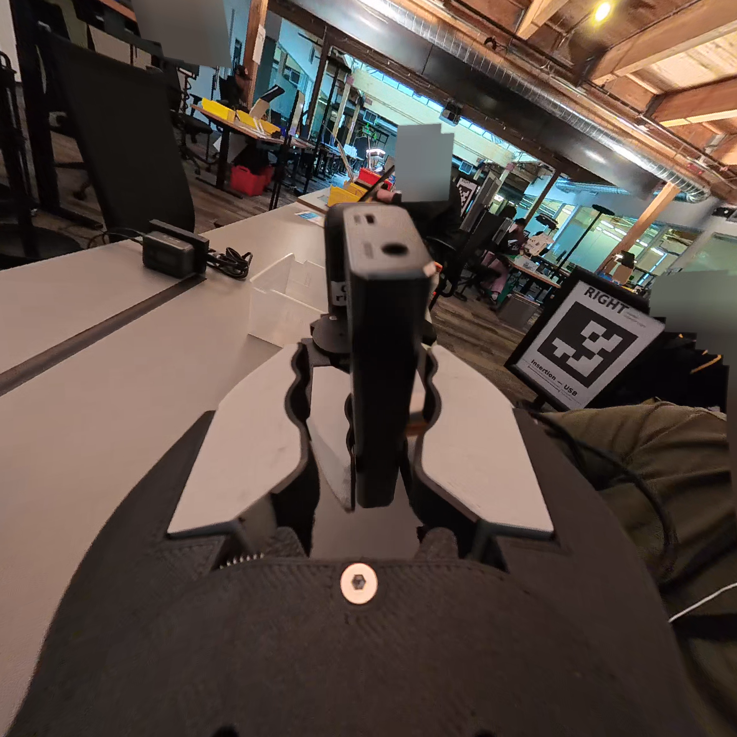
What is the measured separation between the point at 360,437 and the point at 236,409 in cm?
6.4

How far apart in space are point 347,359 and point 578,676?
18.6cm

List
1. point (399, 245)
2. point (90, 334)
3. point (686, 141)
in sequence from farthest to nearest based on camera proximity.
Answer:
point (686, 141) → point (90, 334) → point (399, 245)

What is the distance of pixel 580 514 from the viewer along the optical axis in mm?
63

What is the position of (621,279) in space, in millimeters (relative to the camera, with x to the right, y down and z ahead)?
(3667, -1287, 4479)

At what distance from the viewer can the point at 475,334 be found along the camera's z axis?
340.4cm

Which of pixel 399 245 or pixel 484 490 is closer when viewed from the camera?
pixel 484 490

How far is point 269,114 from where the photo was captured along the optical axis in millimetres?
4757

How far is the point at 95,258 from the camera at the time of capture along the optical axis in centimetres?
54.1

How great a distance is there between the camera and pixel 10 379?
12.53 inches

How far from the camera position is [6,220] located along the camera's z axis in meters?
1.671

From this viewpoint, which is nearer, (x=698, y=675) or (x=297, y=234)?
(x=698, y=675)

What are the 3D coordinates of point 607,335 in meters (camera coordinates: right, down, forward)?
(0.542, -0.075, 0.703)

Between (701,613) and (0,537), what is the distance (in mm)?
601

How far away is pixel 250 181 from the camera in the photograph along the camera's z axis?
13.130ft

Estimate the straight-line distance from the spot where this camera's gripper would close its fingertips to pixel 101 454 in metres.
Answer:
0.312

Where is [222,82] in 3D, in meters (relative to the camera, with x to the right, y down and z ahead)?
(-1.902, -3.722, 4.027)

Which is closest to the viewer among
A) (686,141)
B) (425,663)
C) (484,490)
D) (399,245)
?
(425,663)

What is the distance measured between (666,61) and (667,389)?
4995 millimetres

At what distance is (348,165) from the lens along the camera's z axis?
6.269ft

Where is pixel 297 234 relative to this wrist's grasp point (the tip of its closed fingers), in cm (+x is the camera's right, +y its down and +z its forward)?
(-28.4, -52.8, 109.7)

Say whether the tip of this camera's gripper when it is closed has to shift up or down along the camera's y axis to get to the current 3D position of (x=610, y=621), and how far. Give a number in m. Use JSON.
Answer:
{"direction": "down", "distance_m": 0.049}

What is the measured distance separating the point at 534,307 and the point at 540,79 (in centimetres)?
325.6

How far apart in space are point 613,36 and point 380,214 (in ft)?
20.434

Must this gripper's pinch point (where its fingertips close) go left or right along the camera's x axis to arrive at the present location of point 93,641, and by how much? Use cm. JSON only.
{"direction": "left", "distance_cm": 4.1}

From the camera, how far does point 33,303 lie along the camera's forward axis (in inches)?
16.09

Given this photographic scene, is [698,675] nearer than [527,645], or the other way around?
[527,645]
